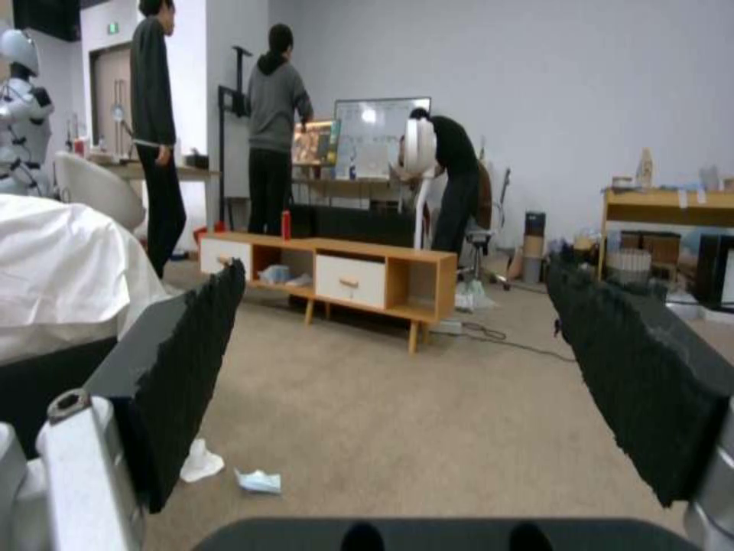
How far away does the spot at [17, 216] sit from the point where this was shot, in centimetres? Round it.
68 centimetres
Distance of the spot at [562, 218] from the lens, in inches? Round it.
154 inches
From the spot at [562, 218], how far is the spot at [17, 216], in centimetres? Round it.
423 centimetres
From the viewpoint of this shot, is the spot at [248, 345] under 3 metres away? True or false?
True
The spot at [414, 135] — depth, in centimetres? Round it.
236 centimetres
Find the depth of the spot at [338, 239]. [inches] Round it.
91 inches
